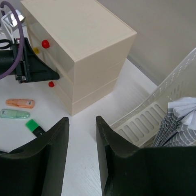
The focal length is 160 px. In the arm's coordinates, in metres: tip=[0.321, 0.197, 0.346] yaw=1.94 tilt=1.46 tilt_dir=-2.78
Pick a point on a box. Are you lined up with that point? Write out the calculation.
Box: at (79, 40)
Where the gripper would land if it went straight down: (70, 175)
Error right in the image: about -0.004 m
Error up in the image: about 0.213 m
Image right, in the arm's axes = (cos(yaw), sin(yaw)) = (cos(1.94), sin(1.94)) = (-0.361, 0.933)
Image up, in the arm's axes = (-sin(yaw), cos(yaw)) = (-0.933, -0.361)
Move = error right * image right + error up * image up = -0.004 * (-0.361, 0.933) + 0.213 * (-0.933, -0.361) = (-0.197, -0.081) m
New position = tip + move = (0.321, 0.197) + (-0.197, -0.081) = (0.124, 0.116) m
Distance to move = sqrt((-0.197)^2 + (-0.081)^2) = 0.213 m
Lined up (within 0.02 m)? 0.213 >= 0.02, so no
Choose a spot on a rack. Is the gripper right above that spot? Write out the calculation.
Rack: at (185, 81)
Where the gripper would land if it went straight down: (70, 175)
Error right in the image: about 0.290 m
Error up in the image: about 0.210 m
Image right, in the arm's axes = (cos(yaw), sin(yaw)) = (cos(1.94), sin(1.94)) = (-0.361, 0.933)
Image up, in the arm's axes = (-sin(yaw), cos(yaw)) = (-0.933, -0.361)
Move = error right * image right + error up * image up = 0.290 * (-0.361, 0.933) + 0.210 * (-0.933, -0.361) = (-0.301, 0.195) m
New position = tip + move = (0.321, 0.197) + (-0.301, 0.195) = (0.020, 0.392) m
Distance to move = sqrt((-0.301)^2 + 0.195^2) = 0.359 m
Lined up (within 0.02 m)? 0.359 >= 0.02, so no
